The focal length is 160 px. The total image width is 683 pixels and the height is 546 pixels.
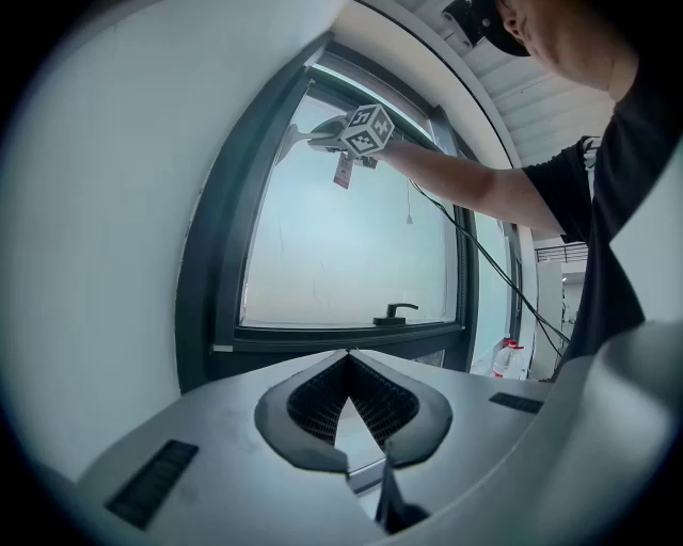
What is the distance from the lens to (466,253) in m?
0.647

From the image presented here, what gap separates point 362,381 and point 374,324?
349 millimetres

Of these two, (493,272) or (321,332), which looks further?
(493,272)

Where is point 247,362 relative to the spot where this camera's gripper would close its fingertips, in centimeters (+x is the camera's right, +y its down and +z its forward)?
(-18.0, 10.6, 12.9)

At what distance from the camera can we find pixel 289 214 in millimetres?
369

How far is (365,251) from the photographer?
461mm

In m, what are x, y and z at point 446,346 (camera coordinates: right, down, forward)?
(0.411, 0.297, 0.552)

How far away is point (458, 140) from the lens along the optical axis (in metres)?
1.023

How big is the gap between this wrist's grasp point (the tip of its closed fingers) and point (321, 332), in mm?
230

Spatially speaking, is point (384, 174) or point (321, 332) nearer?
point (321, 332)

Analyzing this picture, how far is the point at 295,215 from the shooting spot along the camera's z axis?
1.230ft

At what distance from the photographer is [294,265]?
0.367 m

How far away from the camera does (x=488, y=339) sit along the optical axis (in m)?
1.042

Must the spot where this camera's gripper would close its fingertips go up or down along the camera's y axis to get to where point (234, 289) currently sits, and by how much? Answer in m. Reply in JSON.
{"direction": "up", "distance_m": 0.025}

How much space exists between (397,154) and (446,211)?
0.562 meters

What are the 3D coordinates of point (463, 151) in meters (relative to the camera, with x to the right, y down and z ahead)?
(1.106, -1.120, 1.081)

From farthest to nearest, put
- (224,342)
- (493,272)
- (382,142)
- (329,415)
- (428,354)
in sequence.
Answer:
(493,272)
(428,354)
(382,142)
(224,342)
(329,415)

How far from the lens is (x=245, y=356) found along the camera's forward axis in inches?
9.40

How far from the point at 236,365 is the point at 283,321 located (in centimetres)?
13.5

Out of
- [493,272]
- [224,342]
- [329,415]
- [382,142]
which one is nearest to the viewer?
[329,415]

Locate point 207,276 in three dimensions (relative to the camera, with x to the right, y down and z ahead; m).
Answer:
(-0.203, 0.006, 0.197)

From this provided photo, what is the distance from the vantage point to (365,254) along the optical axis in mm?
460

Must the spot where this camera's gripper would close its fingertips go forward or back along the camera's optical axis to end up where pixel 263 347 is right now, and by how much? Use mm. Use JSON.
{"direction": "forward", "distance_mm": 143}

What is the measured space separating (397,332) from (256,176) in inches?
19.60

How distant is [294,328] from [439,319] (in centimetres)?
56.9

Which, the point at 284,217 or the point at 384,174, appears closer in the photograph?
the point at 284,217

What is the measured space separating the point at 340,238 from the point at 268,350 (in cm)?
31.5
